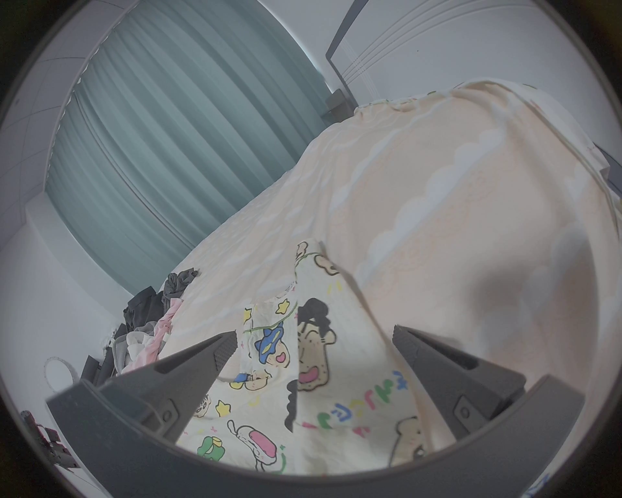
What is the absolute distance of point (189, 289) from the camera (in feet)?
1.698

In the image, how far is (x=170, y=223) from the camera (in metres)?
1.238

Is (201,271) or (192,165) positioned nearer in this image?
(201,271)

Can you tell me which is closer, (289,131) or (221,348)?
(221,348)

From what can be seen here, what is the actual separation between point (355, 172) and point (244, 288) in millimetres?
249

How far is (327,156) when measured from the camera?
11.20 inches

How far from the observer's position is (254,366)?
140 mm

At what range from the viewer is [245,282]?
0.291 meters

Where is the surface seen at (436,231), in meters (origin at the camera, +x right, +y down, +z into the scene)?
(0.070, -0.010, 0.080)

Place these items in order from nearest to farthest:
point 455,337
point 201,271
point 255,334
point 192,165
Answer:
point 455,337, point 255,334, point 201,271, point 192,165

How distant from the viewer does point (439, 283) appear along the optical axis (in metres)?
0.074

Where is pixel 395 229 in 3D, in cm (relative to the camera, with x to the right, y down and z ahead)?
(5.4, -1.3, 9.9)

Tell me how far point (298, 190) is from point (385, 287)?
313mm

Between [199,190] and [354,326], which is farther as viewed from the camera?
[199,190]

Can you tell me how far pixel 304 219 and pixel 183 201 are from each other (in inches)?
56.15

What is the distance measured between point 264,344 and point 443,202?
7.55 inches

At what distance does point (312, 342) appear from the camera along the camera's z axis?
10.0cm

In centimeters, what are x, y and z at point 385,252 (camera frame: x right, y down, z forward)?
(4.8, 0.2, 10.1)

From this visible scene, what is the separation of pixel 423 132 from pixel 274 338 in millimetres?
227

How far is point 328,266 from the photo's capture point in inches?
5.14

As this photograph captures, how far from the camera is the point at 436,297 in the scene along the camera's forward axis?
73 mm

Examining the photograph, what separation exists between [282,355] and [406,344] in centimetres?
11.1

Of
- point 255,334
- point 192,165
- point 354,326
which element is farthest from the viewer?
point 192,165
